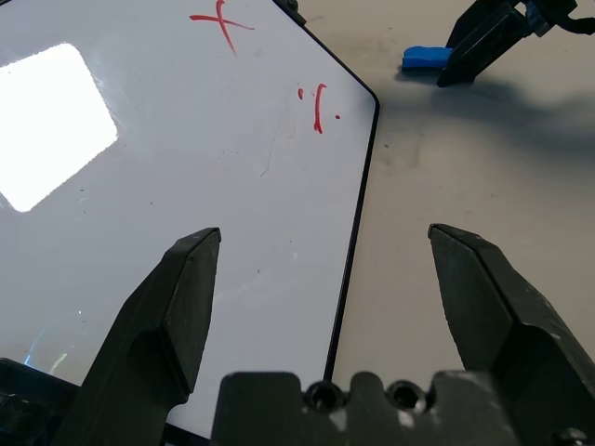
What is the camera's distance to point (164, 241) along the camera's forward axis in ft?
0.486

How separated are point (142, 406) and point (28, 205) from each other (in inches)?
3.55

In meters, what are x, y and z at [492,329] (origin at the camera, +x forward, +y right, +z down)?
(0.082, 0.044, 0.023)

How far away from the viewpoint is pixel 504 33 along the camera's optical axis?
0.957 ft

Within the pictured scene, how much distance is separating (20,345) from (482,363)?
0.129 meters

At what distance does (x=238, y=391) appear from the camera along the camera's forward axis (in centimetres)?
6.2

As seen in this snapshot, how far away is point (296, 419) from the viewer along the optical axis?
0.058m

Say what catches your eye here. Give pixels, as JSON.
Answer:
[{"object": "eraser", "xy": [427, 57]}]

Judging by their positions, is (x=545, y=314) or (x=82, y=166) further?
(x=82, y=166)

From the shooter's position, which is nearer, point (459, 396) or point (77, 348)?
point (459, 396)

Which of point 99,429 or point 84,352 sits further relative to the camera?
point 84,352

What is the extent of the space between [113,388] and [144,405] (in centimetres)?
1.2

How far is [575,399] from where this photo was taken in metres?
0.065

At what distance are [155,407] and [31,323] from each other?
63 millimetres

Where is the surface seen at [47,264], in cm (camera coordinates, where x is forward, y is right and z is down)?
(12.1, -8.3, 1.3)

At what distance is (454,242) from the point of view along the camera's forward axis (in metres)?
0.102

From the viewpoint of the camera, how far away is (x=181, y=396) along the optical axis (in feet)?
0.291

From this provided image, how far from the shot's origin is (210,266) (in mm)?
113
